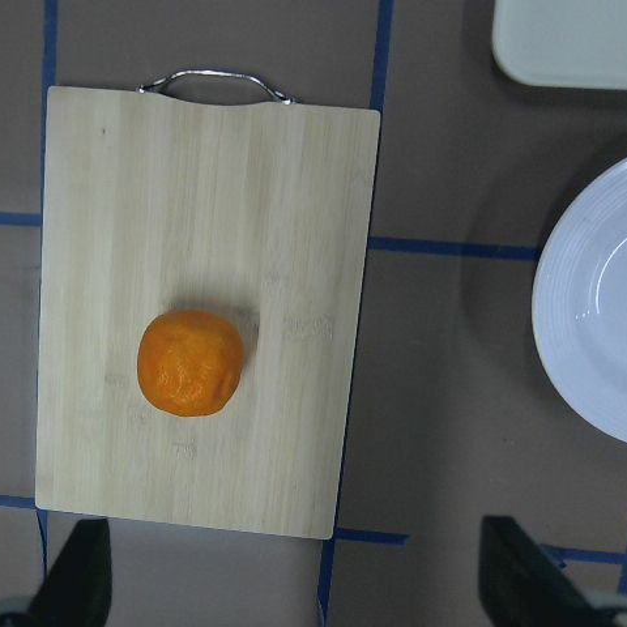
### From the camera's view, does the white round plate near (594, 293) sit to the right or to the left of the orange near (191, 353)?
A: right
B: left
A

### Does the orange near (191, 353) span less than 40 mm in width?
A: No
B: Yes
A

